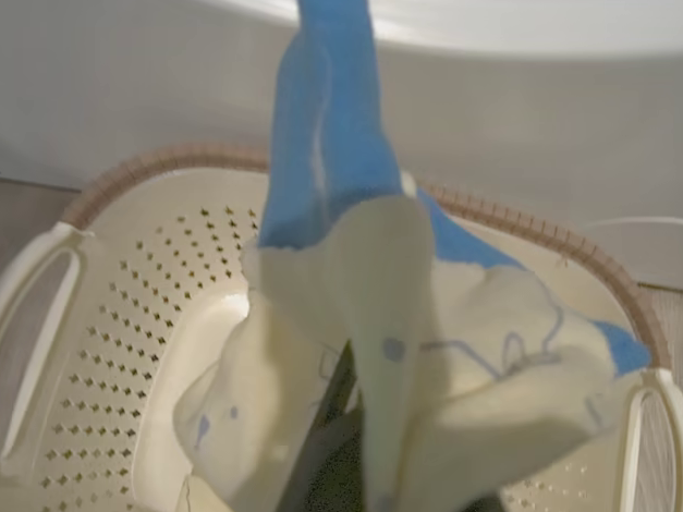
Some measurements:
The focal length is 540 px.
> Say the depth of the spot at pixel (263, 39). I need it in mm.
197 mm
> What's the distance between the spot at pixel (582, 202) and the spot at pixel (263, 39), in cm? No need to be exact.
17 cm
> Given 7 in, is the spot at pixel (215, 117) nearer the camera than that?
no
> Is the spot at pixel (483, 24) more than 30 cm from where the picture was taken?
no
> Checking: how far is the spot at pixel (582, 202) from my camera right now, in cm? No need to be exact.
26 cm
